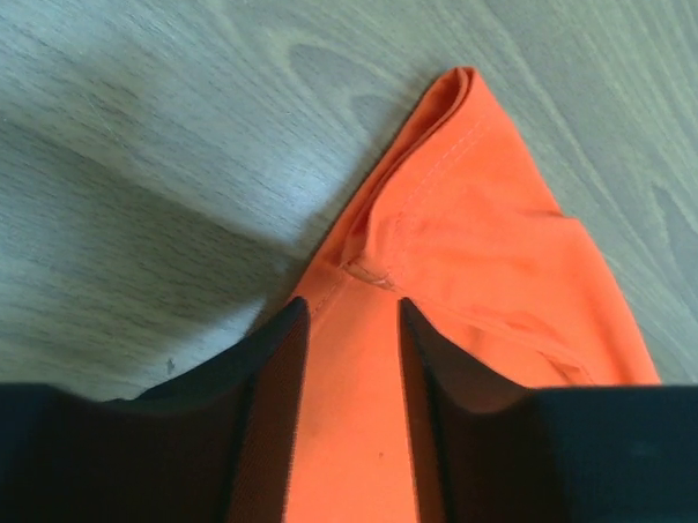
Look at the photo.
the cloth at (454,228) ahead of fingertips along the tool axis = 3.9 centimetres
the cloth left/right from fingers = right 4.0 centimetres
